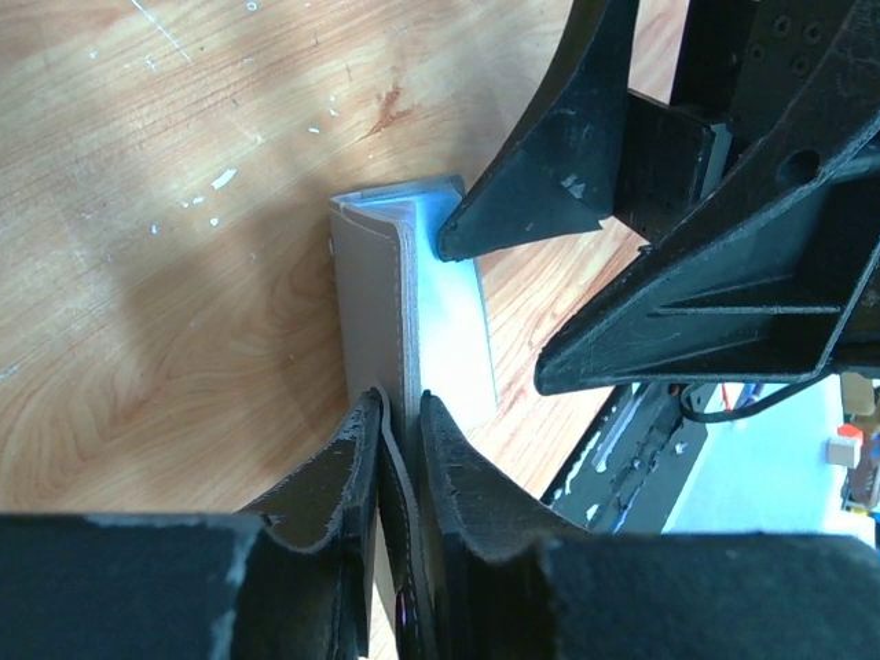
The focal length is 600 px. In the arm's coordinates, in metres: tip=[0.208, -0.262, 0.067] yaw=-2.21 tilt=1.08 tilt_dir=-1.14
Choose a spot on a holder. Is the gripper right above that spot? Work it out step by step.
Holder: pixel (374, 296)
Where the gripper would land: (276, 386)
Gap right in the image ≈ -0.010 m (measured parallel to the ground, though from here the point appears right of the landing spot)
Gap up in the image ≈ 0.027 m
Image right, in the arm's axes = (cos(yaw), sin(yaw)) = (cos(-2.21), sin(-2.21)) = (-0.597, -0.803)
Image up, in the arm's axes = (-sin(yaw), cos(yaw)) = (0.803, -0.597)
Move = gap right × image right + gap up × image up = -0.010 × (-0.597, -0.803) + 0.027 × (0.803, -0.597) = (0.028, -0.008) m
New position = tip + move = (0.208, -0.262) + (0.028, -0.008) = (0.236, -0.270) m
Length of the move = √(0.028² + (-0.008)²) = 0.029 m
Lined up (within 0.02 m)? 0.029 ≥ 0.02, so no
